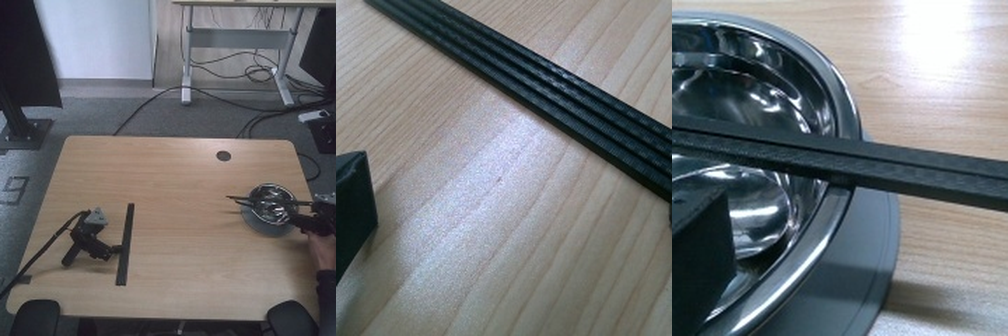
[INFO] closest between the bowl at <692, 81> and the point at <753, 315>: The point at <753, 315>
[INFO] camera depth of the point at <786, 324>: 122mm
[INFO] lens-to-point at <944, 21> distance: 233mm
